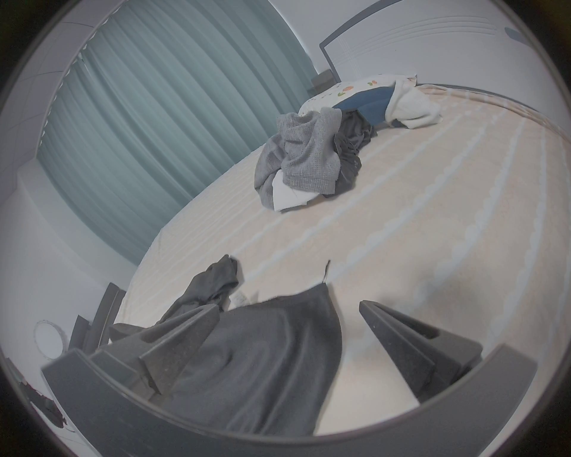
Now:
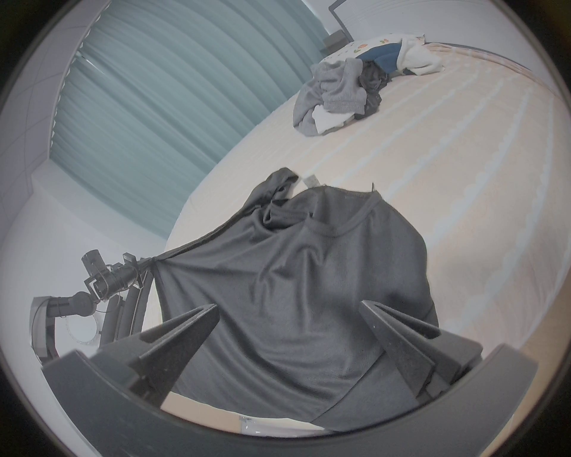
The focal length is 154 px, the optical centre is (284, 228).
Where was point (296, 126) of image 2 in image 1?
[257, 189]
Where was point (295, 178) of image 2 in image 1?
[234, 284]
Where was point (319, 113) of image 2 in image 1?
[279, 184]
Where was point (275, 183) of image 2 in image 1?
[211, 286]
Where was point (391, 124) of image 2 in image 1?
[367, 217]
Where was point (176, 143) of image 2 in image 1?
[155, 172]
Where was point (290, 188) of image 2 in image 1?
[227, 296]
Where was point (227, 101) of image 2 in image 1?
[210, 136]
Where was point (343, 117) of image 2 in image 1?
[305, 196]
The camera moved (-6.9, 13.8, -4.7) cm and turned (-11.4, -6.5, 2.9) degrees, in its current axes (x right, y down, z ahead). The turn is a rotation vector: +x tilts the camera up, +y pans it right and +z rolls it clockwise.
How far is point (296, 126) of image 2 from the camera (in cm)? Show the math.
Same point in image 1: (257, 189)
Lens distortion: too large to triangulate
Depth by eye ≈ 41.9 cm
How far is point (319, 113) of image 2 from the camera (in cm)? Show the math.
Same point in image 1: (279, 184)
Lens distortion: too large to triangulate
Depth by eye ≈ 31.5 cm
